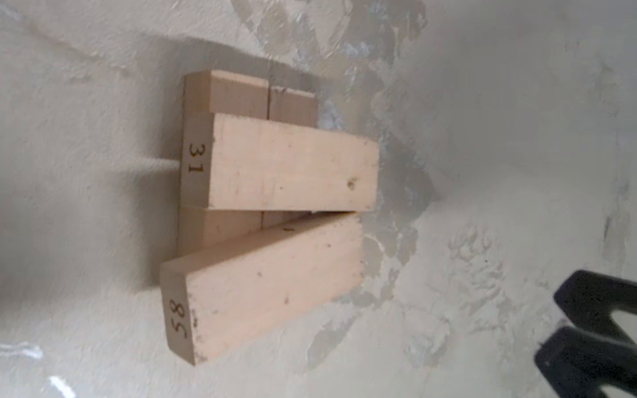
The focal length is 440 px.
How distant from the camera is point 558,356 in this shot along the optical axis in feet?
0.553

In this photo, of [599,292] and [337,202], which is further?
[599,292]

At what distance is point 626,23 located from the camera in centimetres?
51.1

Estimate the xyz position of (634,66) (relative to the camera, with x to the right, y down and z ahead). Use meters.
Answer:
(0.286, -0.122, 0.538)

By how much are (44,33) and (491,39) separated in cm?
26.9

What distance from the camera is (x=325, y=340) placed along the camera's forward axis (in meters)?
0.206

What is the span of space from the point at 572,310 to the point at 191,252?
5.92 inches

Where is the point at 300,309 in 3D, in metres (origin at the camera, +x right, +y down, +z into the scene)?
(-0.007, 0.033, 0.148)

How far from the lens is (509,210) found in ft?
1.124

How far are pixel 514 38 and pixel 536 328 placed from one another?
196 millimetres

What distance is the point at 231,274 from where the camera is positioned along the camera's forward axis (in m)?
0.124

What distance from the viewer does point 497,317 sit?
0.339 meters

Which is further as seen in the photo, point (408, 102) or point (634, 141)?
point (634, 141)

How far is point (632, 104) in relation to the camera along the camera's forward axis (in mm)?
542

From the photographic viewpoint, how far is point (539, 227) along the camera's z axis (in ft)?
1.261

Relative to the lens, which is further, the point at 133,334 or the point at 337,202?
the point at 337,202

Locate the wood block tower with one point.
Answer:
[267,210]

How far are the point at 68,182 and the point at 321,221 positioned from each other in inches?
3.32
